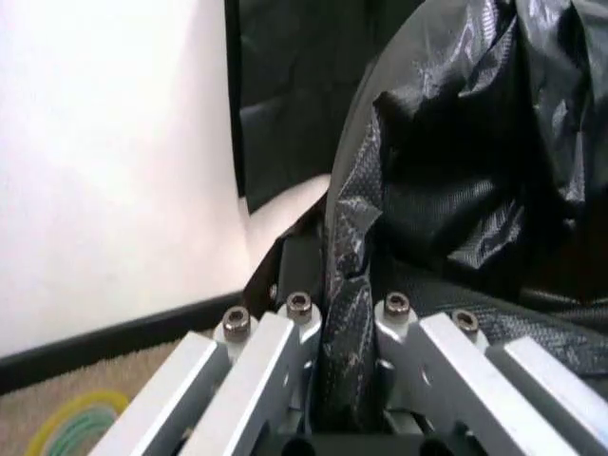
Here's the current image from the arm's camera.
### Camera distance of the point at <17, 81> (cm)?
31.9 centimetres

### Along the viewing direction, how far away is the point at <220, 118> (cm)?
40.5 centimetres

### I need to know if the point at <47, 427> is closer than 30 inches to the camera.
yep

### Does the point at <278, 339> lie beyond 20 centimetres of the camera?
nope

